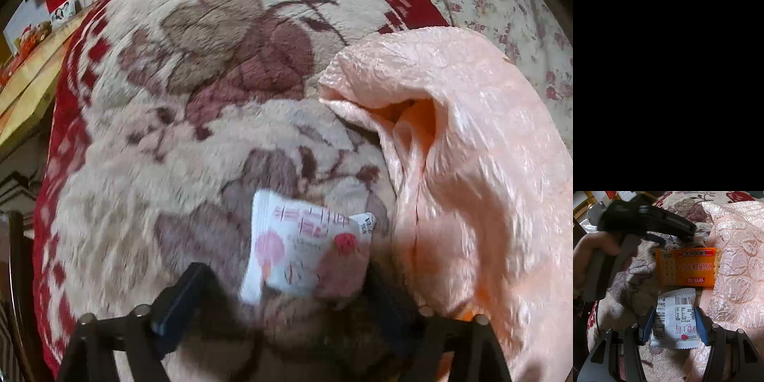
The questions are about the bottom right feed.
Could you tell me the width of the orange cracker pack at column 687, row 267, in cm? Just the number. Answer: 5.5
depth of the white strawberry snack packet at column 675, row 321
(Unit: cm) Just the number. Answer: 10.1
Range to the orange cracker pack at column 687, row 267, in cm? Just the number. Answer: 12.6
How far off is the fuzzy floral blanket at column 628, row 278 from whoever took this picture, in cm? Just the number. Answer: 18.6
